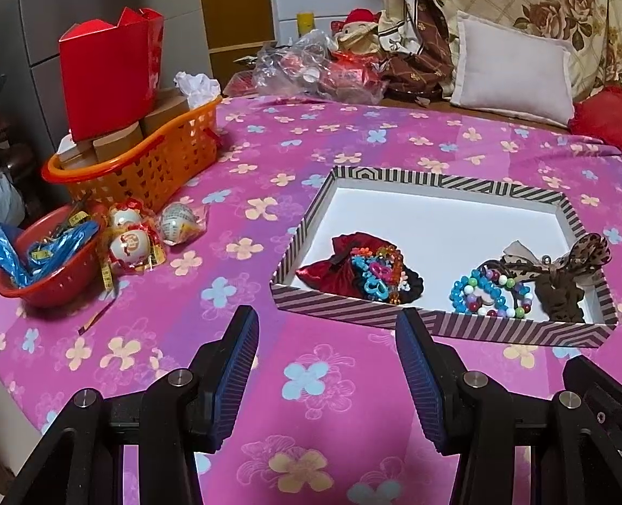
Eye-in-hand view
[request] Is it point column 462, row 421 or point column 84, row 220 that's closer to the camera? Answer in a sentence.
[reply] In this photo, of point column 462, row 421 and point column 84, row 220, the one closer to the camera is point column 462, row 421.
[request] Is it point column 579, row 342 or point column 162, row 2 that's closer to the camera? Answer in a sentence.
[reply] In this photo, of point column 579, row 342 and point column 162, row 2, the one closer to the camera is point column 579, row 342.
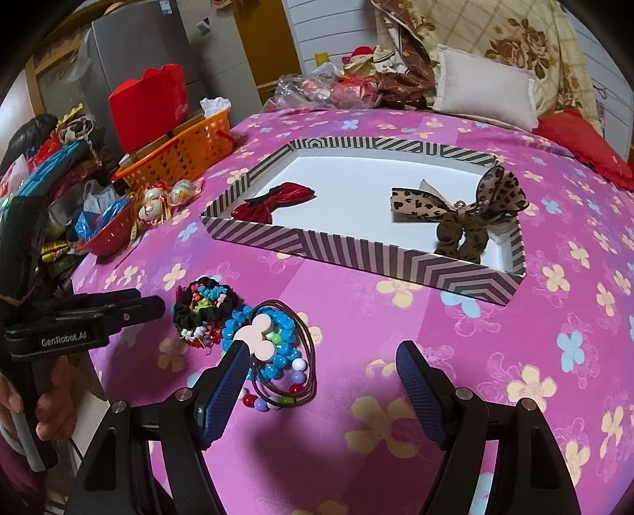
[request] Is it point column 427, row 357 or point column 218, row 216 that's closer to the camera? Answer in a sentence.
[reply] In this photo, of point column 427, row 357 and point column 218, row 216, the one closer to the camera is point column 427, row 357.
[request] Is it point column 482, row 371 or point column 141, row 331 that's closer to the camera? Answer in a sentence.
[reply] In this photo, of point column 482, row 371 and point column 141, row 331, the one closer to the camera is point column 482, row 371.
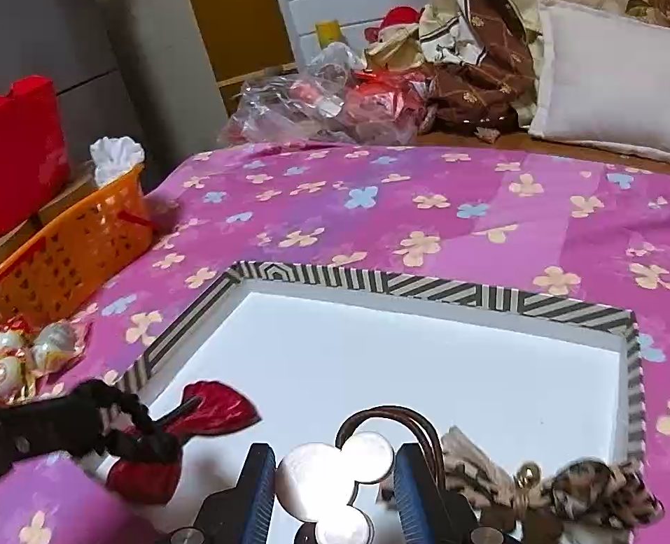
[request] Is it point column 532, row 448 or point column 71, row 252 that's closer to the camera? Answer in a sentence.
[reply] In this photo, of point column 532, row 448 and point column 71, row 252, the one closer to the camera is point column 532, row 448.
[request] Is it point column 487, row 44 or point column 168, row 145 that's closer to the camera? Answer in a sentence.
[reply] In this photo, of point column 487, row 44 and point column 168, row 145, the one closer to the camera is point column 487, row 44.
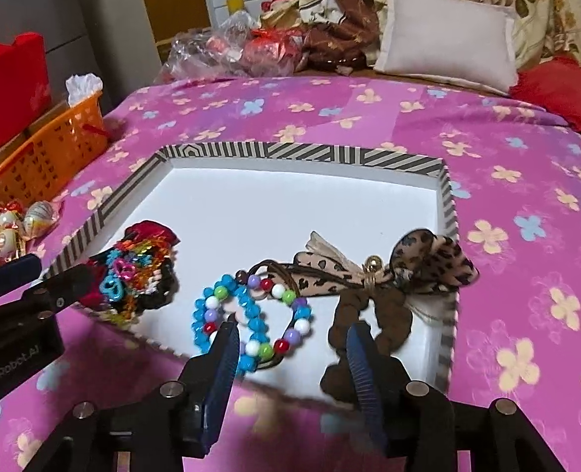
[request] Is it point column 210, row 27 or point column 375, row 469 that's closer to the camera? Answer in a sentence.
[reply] In this photo, of point column 210, row 27 and point column 375, row 469, the one closer to the camera is point column 375, row 469.
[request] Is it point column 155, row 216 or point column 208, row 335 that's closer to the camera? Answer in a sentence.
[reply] In this photo, of point column 155, row 216 and point column 208, row 335, the one closer to the camera is point column 208, row 335.
